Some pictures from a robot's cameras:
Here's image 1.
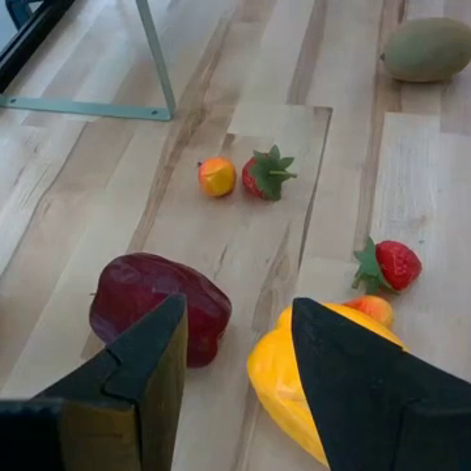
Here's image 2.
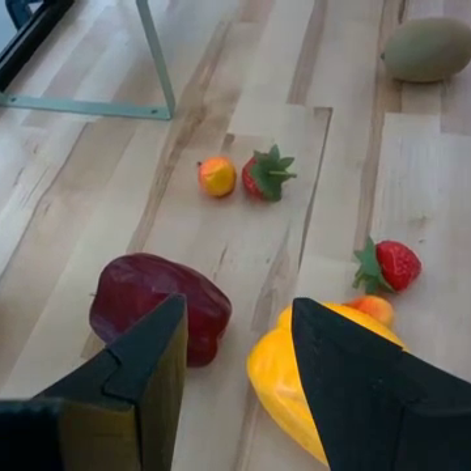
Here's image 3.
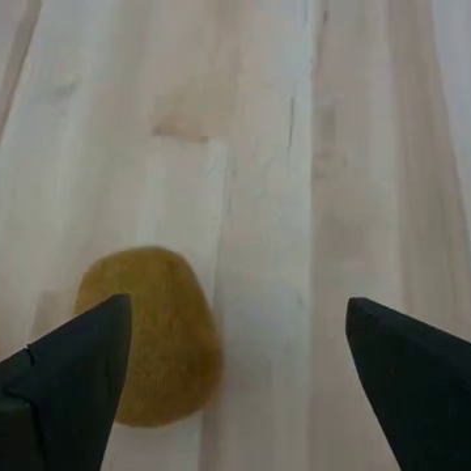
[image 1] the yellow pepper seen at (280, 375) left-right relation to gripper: right
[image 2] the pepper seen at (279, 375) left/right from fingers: right: 2.7 centimeters
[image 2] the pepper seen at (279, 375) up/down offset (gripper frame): down: 7.5 centimeters
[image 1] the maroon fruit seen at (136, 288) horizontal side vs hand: left
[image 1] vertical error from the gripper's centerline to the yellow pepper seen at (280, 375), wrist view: down: 7.5 centimeters
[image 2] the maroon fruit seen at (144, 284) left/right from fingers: left: 4.3 centimeters
